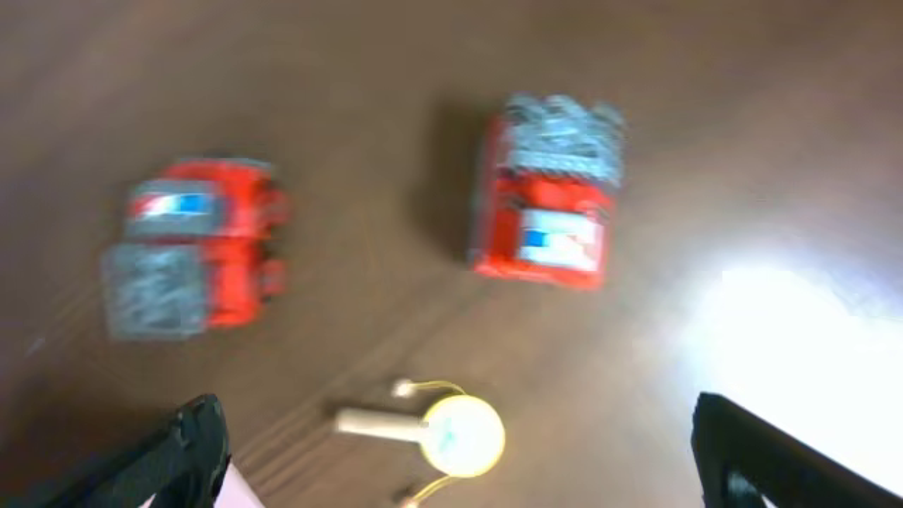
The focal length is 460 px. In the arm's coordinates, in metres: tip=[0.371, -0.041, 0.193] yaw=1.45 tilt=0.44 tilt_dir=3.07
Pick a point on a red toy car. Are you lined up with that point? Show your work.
Red toy car: pixel (192, 273)
Spot straight below the gripper: (456, 310)
Offset right in the image ≈ -0.131 m
Offset up in the image ≈ 0.024 m
Image right, in the arm's axes = (cos(yaw), sin(yaw)) = (cos(1.45), sin(1.45)) = (0.121, 0.993)
Image up, in the arm's axes = (-sin(yaw), cos(yaw)) = (-0.993, 0.121)
Move = offset right × image right + offset up × image up = -0.131 × (0.121, 0.993) + 0.024 × (-0.993, 0.121) = (-0.040, -0.127) m
Target = tip + move = (0.371, -0.041) + (-0.040, -0.127) = (0.331, -0.168) m
Length of the move = √((-0.040)² + (-0.127)²) = 0.133 m
Lined up (within 0.02 m)? 0.133 ≥ 0.02, so no
